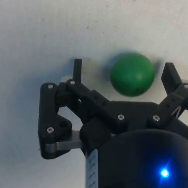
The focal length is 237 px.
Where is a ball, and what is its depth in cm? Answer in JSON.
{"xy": [132, 74], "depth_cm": 21.7}
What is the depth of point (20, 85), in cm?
26.3
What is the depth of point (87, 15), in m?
0.215
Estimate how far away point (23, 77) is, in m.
0.256
